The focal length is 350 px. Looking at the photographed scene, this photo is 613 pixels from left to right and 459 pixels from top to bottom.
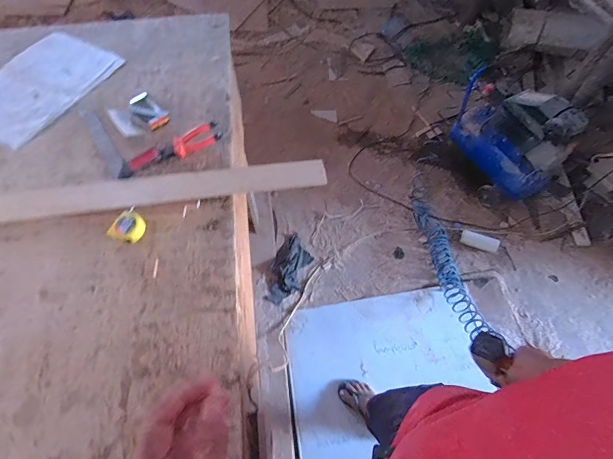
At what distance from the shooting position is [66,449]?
615 mm

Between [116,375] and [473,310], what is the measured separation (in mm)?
1204

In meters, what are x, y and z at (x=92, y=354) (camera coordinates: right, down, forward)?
(-0.412, 0.242, 0.682)

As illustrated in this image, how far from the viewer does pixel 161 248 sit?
2.620 feet

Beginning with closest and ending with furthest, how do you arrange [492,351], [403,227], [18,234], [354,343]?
[492,351] < [18,234] < [354,343] < [403,227]

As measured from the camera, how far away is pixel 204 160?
89.7 centimetres

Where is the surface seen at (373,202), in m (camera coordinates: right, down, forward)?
(0.330, -0.134, 1.742)

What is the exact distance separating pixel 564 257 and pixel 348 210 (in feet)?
3.101

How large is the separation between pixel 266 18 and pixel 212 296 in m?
2.116

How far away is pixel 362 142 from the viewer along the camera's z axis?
1.986 meters

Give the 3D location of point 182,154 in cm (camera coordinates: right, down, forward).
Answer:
(-31.2, -19.0, 89.4)

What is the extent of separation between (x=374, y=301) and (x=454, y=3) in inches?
74.76

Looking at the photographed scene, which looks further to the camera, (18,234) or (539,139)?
(539,139)

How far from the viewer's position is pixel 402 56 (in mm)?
2228

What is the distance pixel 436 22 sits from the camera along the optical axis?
6.553 feet

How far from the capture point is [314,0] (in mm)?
2289

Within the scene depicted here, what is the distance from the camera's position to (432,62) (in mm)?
2116

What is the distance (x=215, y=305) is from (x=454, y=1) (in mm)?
2367

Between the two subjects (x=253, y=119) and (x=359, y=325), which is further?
(x=253, y=119)

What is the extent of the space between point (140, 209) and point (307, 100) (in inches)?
56.04

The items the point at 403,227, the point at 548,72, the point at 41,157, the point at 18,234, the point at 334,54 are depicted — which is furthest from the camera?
the point at 334,54

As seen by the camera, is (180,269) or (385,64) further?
(385,64)

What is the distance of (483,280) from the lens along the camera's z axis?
149.4cm
